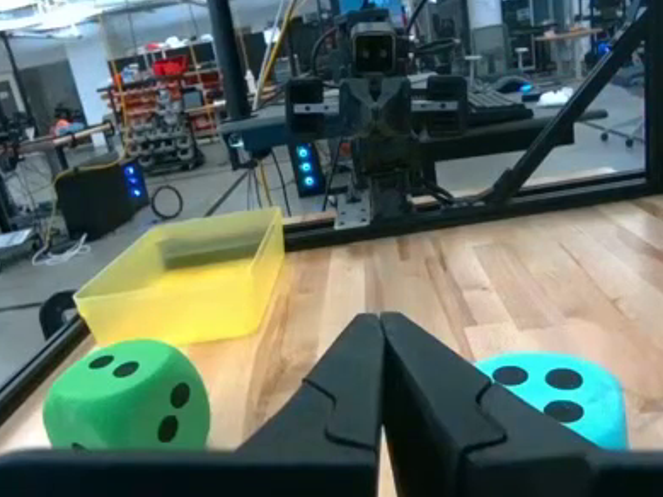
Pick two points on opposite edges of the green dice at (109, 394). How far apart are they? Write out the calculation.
Actual span: about 9.7 cm
Opposite edges: (48, 394), (205, 394)
Span in pixels = 205 - 48 = 157 px
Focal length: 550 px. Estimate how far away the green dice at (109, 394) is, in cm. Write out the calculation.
Distance from the camera = focal length * actual span / span in pixels = 550 * 9.7 / 157 = 34.0 cm
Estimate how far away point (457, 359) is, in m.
0.08
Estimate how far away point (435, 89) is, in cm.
58.3
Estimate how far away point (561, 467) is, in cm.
4.1
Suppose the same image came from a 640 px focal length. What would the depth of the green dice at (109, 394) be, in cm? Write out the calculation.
Distance from the camera = focal length * actual span / span in pixels = 640 * 9.7 / 157 = 39.5 cm
